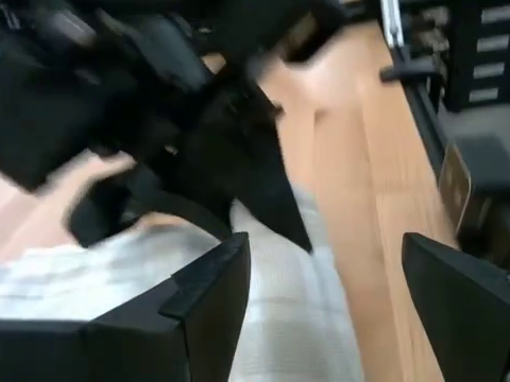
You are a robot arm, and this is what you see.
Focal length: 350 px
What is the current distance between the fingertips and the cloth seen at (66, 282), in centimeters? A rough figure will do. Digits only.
23

